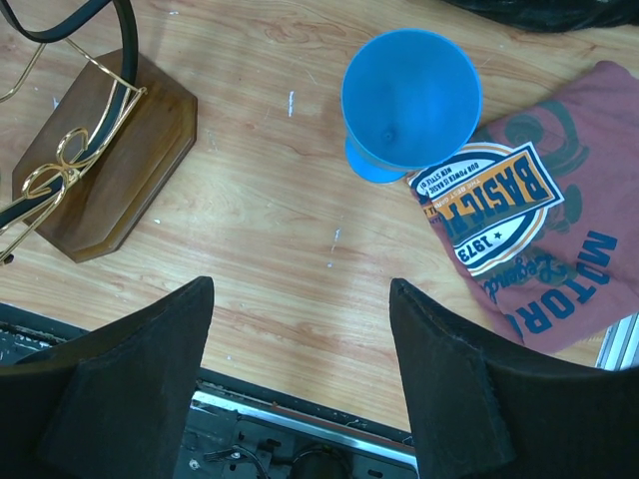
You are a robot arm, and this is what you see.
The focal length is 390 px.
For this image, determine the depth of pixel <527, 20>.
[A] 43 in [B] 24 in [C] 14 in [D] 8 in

[C]

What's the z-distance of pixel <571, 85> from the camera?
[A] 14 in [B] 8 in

[A]

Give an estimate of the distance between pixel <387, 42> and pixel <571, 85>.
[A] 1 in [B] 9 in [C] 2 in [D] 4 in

[B]

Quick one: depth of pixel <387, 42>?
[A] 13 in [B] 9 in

[B]

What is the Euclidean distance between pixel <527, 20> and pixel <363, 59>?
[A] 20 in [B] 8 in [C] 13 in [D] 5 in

[B]

